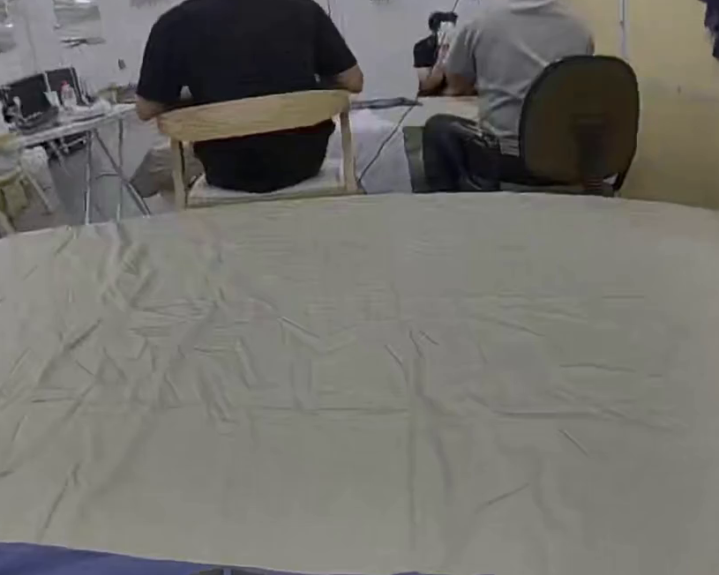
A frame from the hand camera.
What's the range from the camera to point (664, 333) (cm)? 59.8 centimetres
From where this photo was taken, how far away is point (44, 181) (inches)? 146.1 inches
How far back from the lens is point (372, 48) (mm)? 6065 millimetres
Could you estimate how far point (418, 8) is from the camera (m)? 5.871 metres
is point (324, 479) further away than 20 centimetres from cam Yes
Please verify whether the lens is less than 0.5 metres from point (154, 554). Yes
